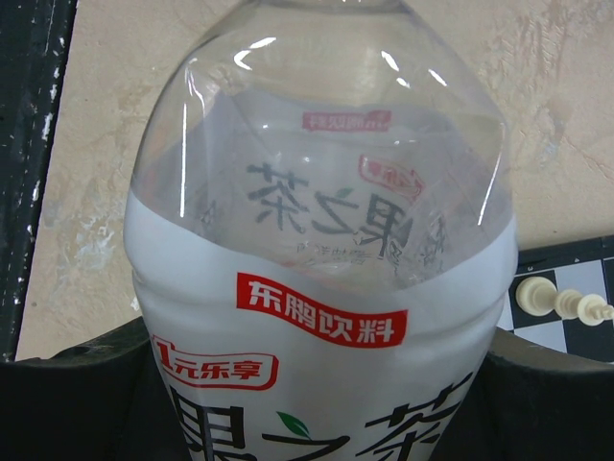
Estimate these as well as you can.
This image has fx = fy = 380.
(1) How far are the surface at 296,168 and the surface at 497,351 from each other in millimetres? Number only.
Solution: 204
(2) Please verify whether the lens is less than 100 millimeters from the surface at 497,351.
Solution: yes
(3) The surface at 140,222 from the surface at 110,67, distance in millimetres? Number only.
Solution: 247
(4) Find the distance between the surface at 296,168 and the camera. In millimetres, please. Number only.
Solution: 261
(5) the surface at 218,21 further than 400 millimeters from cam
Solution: no
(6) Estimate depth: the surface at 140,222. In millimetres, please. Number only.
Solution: 61
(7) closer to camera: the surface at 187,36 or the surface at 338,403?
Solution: surface at 338,403
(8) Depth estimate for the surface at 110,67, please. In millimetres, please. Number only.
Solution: 252
